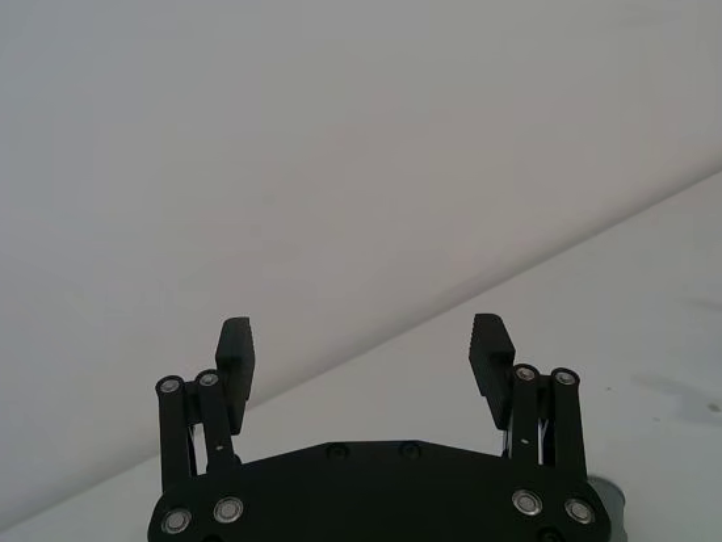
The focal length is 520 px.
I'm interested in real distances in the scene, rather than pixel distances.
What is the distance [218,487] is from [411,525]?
3.8cm

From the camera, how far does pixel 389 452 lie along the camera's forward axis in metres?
0.107

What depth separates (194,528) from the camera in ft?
0.301

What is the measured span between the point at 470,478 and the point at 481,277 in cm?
31.6

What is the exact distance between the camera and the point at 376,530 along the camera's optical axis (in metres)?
0.092

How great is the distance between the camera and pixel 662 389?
270 mm

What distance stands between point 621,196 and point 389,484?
0.447 meters

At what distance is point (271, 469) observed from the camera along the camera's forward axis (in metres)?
0.103

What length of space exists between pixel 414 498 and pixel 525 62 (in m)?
0.329

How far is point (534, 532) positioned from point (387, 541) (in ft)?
0.085

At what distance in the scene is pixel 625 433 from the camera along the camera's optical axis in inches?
9.75

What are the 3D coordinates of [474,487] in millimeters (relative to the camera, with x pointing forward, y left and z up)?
(99, -22, -42)

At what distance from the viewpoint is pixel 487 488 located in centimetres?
9.9

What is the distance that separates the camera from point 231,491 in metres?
0.099

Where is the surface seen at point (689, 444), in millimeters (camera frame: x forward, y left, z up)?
(240, -151, -80)

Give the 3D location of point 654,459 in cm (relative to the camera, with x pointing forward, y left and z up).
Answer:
(23.5, -13.2, -8.5)

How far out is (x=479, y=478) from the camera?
101mm

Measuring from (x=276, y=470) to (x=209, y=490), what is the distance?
0.52 inches
